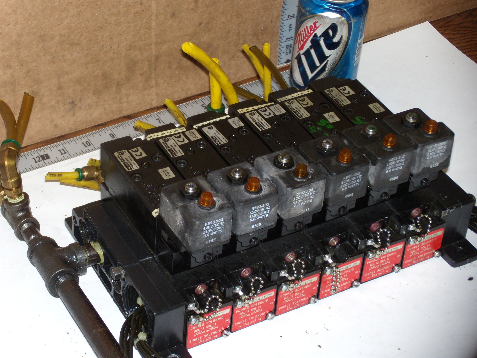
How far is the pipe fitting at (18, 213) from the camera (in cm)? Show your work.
Opposite edges: (6, 198), (22, 240)
Physical size ≈ 3.9 cm
Size in the image = √((22 - 6)² + (240 - 198)²) = 45 px
Focal length ≈ 1110 px
Depth = focal length · physical size / size in the image = 1110 · 3.9 / 45 = 96.2 cm
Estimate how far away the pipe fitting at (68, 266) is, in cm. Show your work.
Opposite edges: (47, 288), (96, 247)
Physical size ≈ 5.3 cm
Size in the image = √((96 - 47)² + (288 - 247)²) = 64 px
Depth = focal length · physical size / size in the image = 1110 · 5.3 / 64 = 91.9 cm
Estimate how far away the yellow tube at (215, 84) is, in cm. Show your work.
Opposite edges: (214, 57), (216, 109)
Physical size ≈ 4.5 cm
Size in the image = √((216 - 214)² + (109 - 57)²) = 52 px
Depth = focal length · physical size / size in the image = 1110 · 4.5 / 52 = 96.1 cm
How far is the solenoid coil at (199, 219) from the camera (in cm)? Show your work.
Opposite edges: (168, 185), (213, 259)
Physical size ≈ 6.8 cm
Size in the image = √((213 - 168)² + (259 - 185)²) = 87 px
Depth = focal length · physical size / size in the image = 1110 · 6.8 / 87 = 86.8 cm
